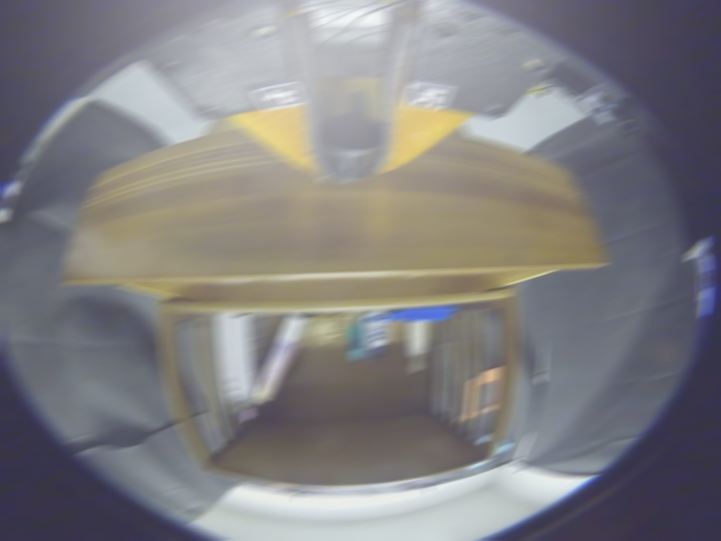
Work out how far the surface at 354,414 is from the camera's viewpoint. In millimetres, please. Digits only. 570
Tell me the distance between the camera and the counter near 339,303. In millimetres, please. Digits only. 301
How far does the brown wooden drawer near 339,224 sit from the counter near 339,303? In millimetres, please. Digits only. 183
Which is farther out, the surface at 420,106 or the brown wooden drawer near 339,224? brown wooden drawer near 339,224
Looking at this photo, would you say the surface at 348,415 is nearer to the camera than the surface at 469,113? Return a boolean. false
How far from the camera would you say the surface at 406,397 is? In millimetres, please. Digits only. 592
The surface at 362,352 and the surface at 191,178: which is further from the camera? surface at 362,352
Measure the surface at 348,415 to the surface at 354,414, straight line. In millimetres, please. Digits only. 20
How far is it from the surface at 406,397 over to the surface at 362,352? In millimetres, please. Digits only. 222
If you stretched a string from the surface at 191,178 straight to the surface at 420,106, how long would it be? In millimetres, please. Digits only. 165
